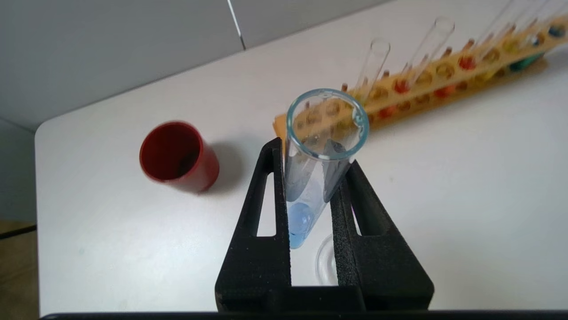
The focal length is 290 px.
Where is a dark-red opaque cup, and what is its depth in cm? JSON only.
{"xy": [178, 158], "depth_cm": 43.0}
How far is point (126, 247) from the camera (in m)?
0.411
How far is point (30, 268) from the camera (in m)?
1.219
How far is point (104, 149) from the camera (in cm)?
46.8
